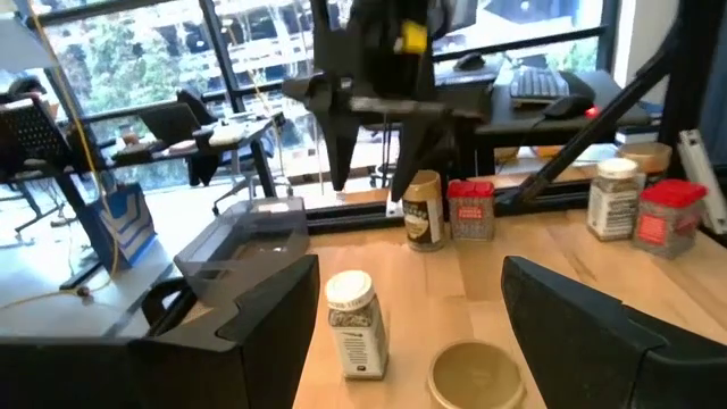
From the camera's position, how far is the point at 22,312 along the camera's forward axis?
2.23 meters

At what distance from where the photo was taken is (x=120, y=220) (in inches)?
98.19

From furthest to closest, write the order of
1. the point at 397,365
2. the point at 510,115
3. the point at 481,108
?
1. the point at 510,115
2. the point at 397,365
3. the point at 481,108

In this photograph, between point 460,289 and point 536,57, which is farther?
point 536,57

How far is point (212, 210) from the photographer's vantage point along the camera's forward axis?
3168mm

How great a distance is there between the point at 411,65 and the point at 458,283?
297 millimetres

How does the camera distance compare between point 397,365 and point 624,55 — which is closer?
point 397,365

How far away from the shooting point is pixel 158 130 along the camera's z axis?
2220mm

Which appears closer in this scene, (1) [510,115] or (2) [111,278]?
(1) [510,115]

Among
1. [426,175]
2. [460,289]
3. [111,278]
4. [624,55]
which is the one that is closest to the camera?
[460,289]

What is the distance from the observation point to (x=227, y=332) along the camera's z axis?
6.2 cm

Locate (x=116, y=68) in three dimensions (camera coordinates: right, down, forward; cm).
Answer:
(-225.1, -125.4, 326.8)

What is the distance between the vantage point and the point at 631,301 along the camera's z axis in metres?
0.40

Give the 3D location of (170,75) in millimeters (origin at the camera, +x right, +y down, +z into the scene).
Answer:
(-1771, -1199, 3295)

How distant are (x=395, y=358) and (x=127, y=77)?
12.741 ft

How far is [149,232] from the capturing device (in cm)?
276.9

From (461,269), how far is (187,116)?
7.190 ft

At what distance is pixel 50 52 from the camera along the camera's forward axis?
286.6cm

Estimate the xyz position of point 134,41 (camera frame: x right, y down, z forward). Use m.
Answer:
(-2.039, -1.464, 3.192)

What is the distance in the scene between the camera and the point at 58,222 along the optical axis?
3298mm

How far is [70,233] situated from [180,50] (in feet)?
6.17

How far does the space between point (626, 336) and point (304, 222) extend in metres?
0.59

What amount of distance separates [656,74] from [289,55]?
316.0 centimetres
